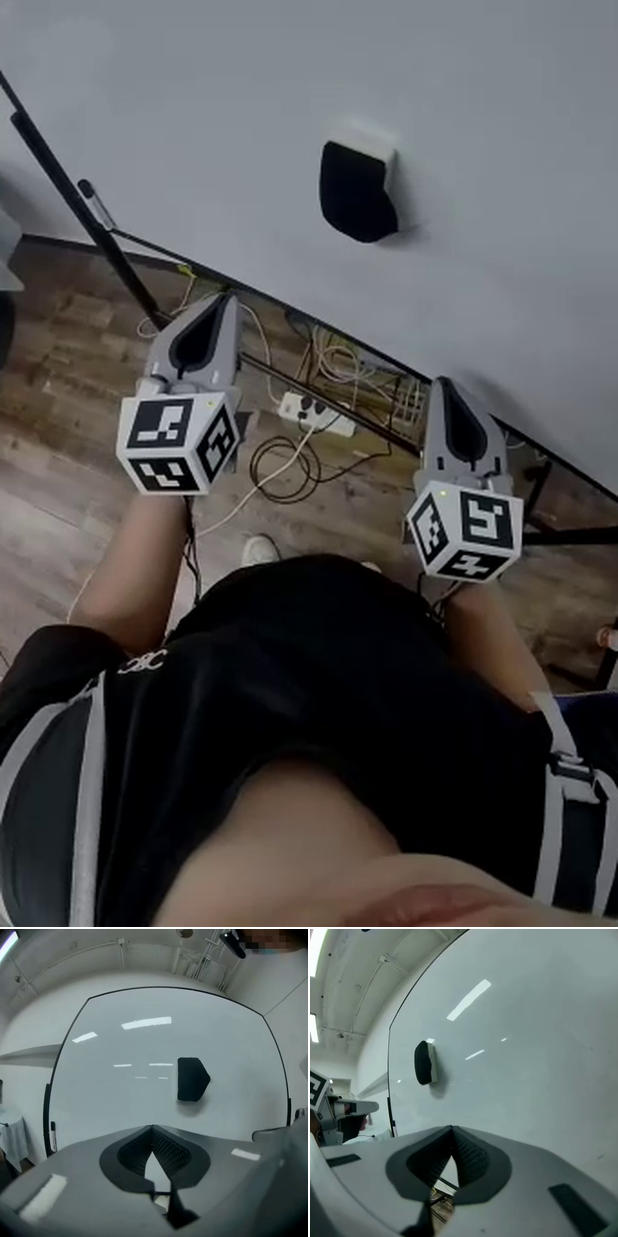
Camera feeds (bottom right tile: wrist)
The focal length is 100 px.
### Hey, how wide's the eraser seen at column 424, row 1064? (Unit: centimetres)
5.3 centimetres

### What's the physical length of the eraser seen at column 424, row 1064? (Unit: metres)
0.111 metres

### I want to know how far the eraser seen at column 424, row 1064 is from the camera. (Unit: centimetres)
24.7 centimetres

